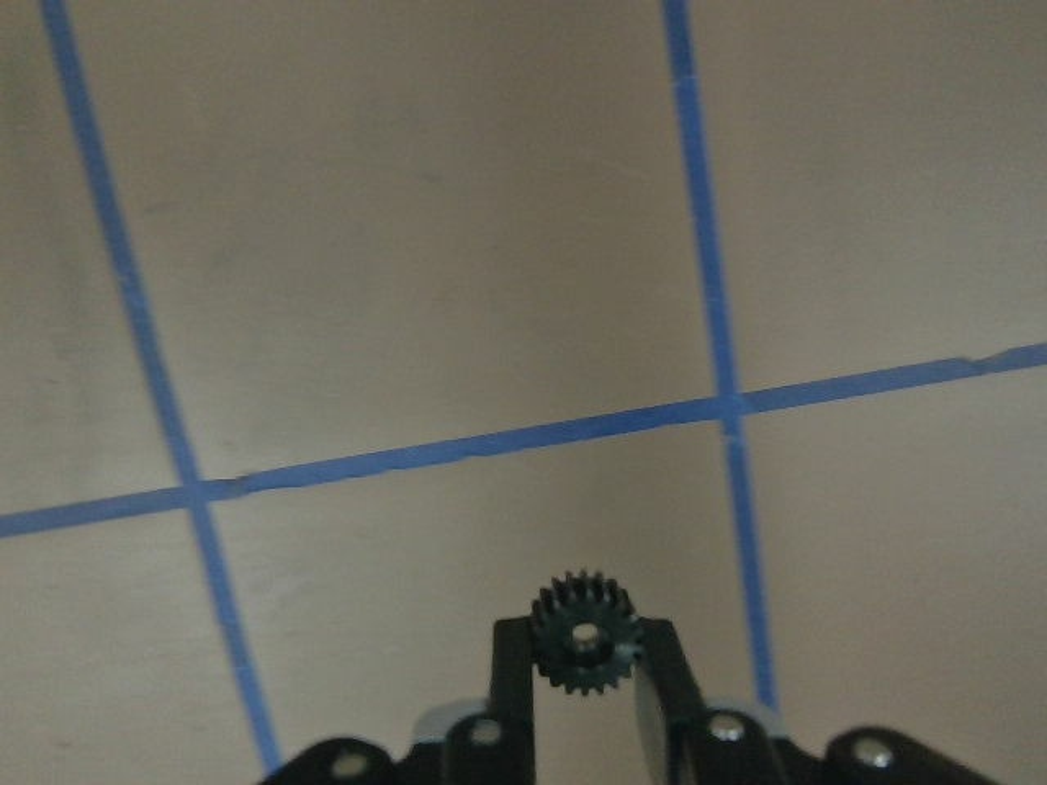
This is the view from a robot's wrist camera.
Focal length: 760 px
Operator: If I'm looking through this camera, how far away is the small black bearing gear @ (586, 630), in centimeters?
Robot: 15.4cm from the camera.
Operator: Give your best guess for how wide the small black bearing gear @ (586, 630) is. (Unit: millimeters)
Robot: Roughly 21mm.
